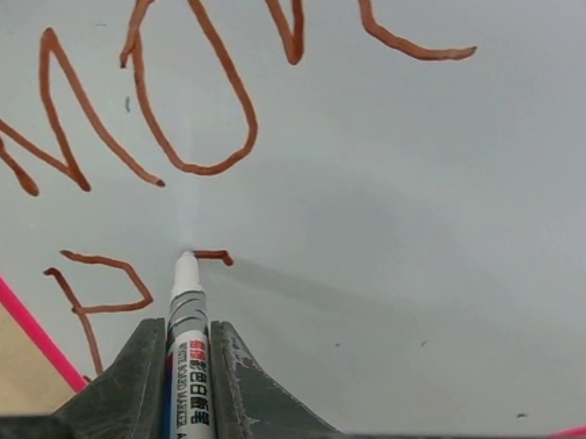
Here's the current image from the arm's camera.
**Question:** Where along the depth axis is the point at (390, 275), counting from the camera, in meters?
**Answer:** 0.209 meters or so.

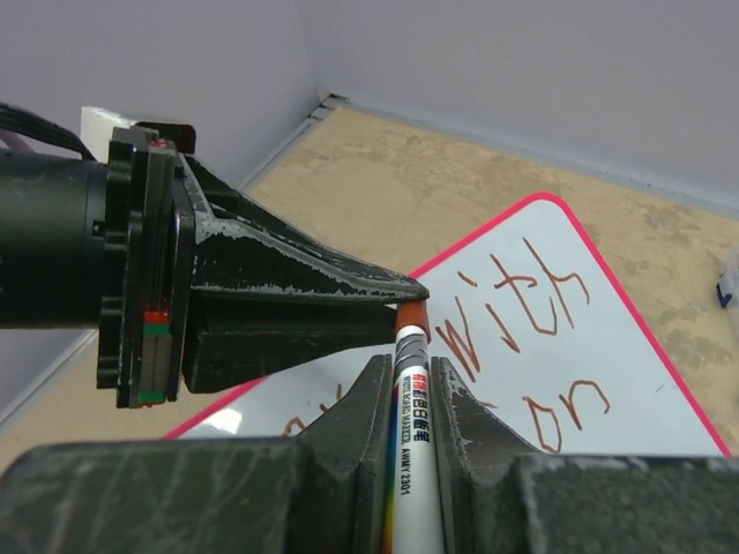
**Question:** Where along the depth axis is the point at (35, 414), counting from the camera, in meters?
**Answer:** 0.549 meters or so.

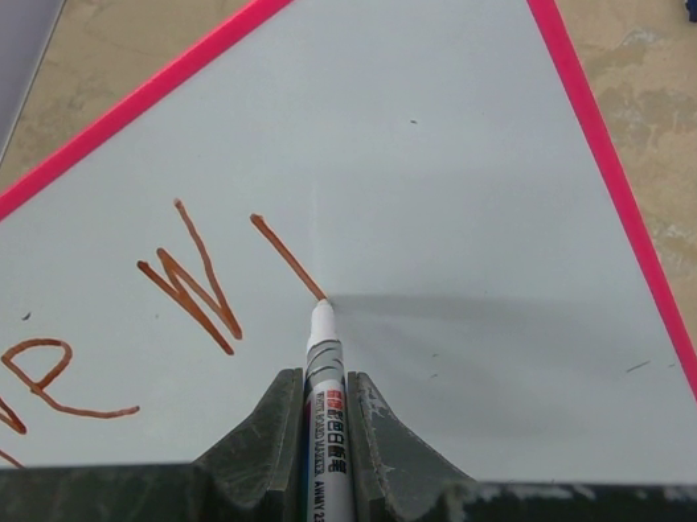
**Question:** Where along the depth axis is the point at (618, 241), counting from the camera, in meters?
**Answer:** 0.179 meters or so.

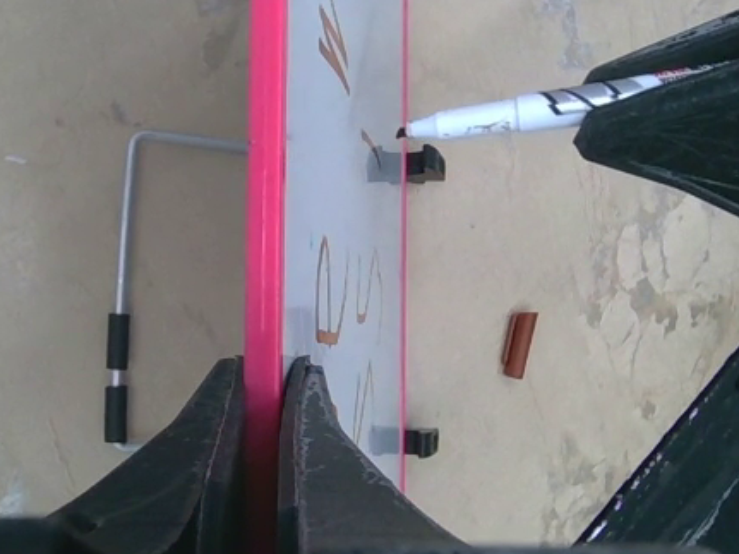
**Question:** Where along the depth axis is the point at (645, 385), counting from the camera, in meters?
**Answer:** 0.516 meters or so.

